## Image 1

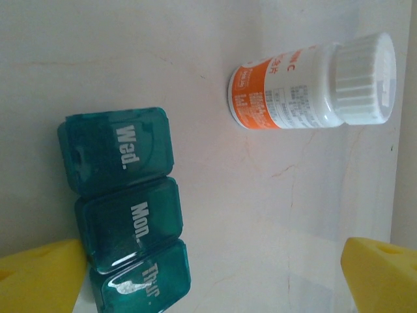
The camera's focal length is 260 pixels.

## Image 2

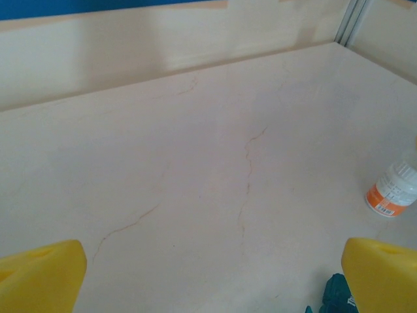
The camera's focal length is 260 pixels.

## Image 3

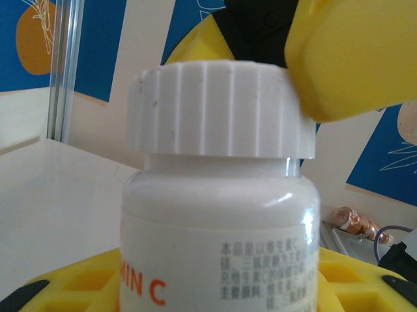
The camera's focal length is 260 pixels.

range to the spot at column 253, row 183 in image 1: 187mm
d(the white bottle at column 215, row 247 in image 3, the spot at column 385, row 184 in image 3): 748mm
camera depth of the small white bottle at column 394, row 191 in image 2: 301mm
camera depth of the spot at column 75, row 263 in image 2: 88mm
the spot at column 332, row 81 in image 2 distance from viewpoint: 559mm
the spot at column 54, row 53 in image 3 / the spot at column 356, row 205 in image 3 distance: 857mm
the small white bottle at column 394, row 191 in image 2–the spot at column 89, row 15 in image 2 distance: 498mm
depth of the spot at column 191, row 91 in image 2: 491mm
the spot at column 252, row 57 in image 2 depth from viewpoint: 615mm
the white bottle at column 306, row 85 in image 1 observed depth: 124mm
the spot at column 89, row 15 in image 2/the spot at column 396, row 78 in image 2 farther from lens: The spot at column 396, row 78 in image 2
